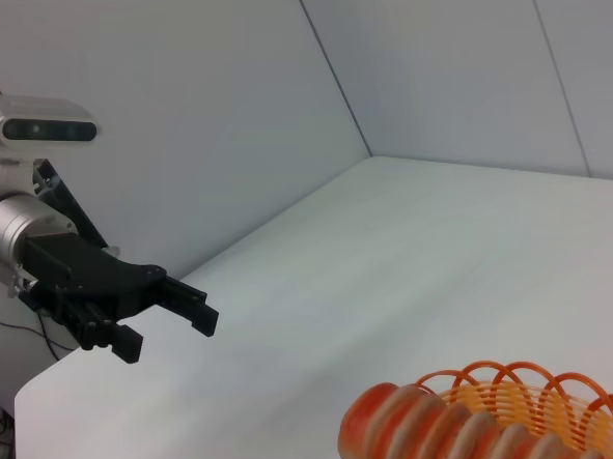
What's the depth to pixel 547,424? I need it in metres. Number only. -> 0.349
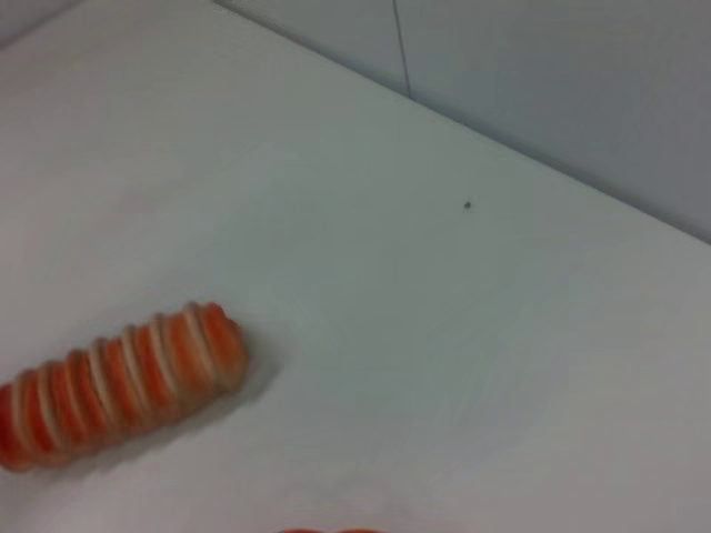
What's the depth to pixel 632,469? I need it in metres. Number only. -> 0.321
